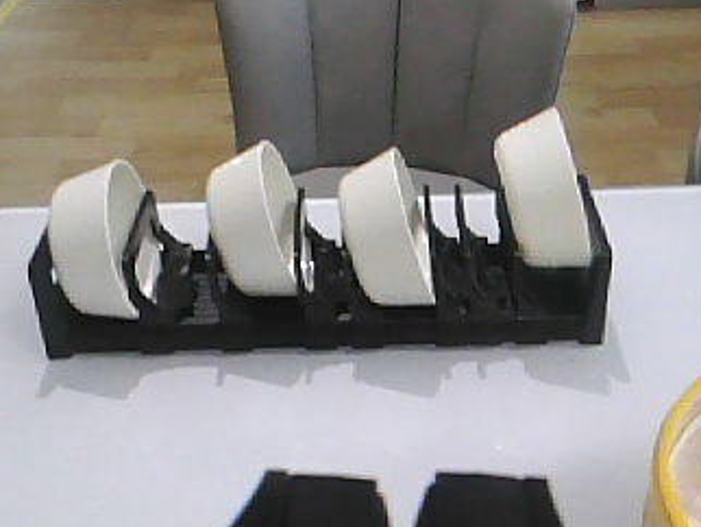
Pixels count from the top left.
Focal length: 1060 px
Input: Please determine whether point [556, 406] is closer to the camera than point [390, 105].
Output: yes
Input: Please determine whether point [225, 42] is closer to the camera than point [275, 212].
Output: no
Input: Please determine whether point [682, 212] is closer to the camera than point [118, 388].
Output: no
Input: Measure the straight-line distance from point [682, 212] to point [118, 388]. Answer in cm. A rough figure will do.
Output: 50 cm
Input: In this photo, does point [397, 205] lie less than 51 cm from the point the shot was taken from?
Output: no
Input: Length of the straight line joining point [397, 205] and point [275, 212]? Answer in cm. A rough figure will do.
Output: 9 cm
